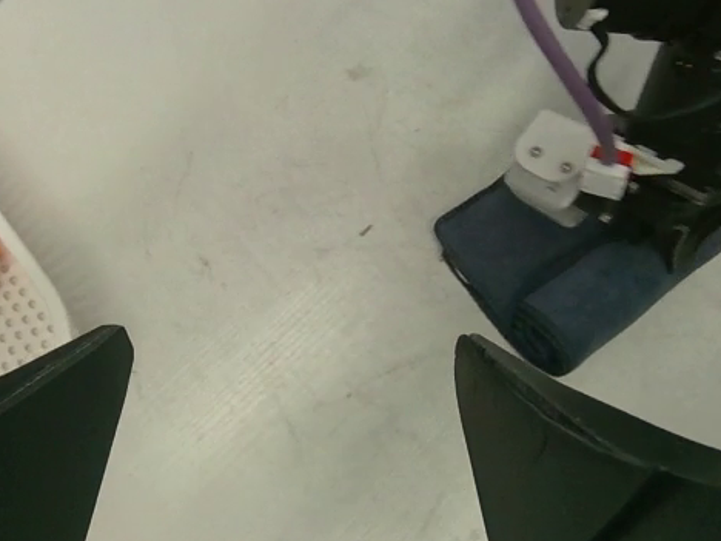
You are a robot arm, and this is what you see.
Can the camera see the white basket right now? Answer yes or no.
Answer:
yes
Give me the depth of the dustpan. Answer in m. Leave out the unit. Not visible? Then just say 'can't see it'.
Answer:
can't see it
